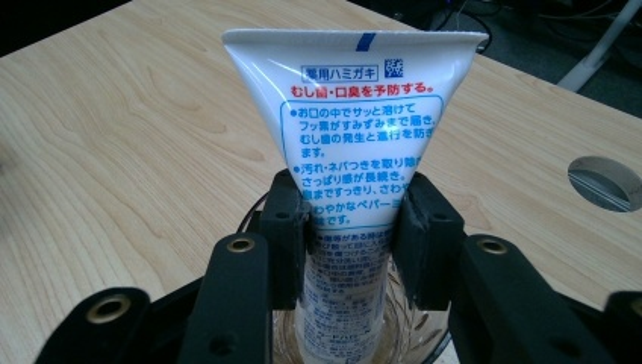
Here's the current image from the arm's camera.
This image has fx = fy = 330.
[request] Along the viewing direction, how far away is the tube located at (356, 114)?
[reply] 8.1 cm
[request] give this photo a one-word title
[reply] toothpaste
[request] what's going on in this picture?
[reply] a black gripper is holding a white tube with blue and red japanese text over a clear glass on a light wooden table.
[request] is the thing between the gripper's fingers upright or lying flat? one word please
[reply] upright
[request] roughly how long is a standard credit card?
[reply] a standard credit card is about 8.6 cm long.
